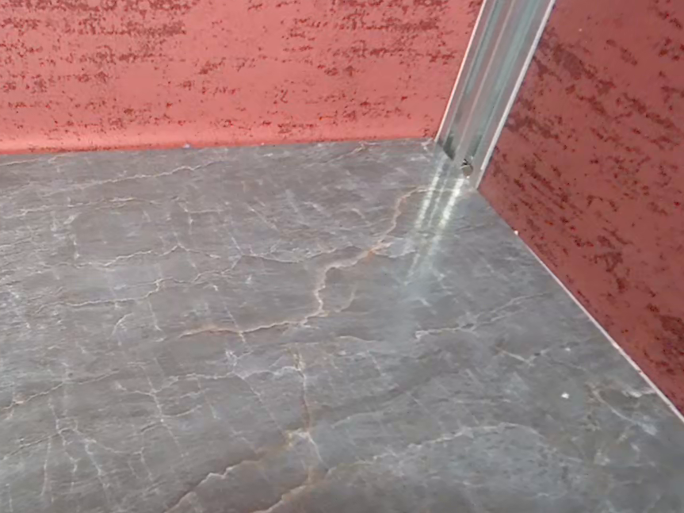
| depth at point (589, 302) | 43.5 centimetres |
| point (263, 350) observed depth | 27.0 centimetres |
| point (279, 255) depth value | 32.9 centimetres |
